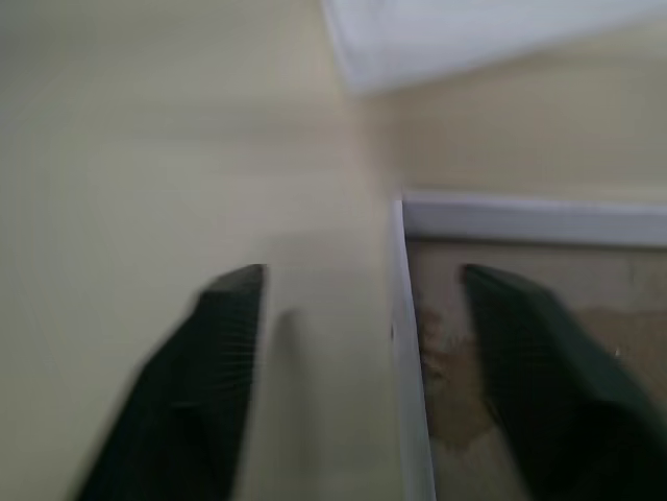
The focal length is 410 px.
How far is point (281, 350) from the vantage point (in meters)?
0.11

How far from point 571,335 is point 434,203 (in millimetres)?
67

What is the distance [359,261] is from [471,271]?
0.04 metres

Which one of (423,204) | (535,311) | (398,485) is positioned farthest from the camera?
(423,204)

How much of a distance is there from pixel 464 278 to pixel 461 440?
0.04 m

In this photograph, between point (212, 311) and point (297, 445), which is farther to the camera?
point (297, 445)

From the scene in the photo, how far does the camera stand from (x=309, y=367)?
111mm

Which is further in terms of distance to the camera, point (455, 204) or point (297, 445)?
point (455, 204)

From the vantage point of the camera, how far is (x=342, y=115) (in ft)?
0.53

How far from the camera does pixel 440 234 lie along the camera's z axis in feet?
0.43

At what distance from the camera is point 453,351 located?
116 mm

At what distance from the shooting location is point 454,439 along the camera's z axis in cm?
10.5

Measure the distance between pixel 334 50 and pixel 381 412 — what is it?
0.15m

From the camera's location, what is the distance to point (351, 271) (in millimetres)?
125

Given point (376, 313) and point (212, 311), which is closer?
point (212, 311)

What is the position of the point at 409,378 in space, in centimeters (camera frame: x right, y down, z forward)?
(2.1, 3.3, 10.5)

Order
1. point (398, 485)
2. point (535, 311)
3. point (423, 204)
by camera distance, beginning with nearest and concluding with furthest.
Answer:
1. point (535, 311)
2. point (398, 485)
3. point (423, 204)

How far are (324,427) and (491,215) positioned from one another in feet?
0.27

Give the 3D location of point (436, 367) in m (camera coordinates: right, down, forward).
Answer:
(0.030, 0.033, 0.114)

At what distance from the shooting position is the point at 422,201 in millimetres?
126

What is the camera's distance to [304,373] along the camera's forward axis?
110mm

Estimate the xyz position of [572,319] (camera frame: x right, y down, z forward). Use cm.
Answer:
(4.1, 1.2, 6.9)
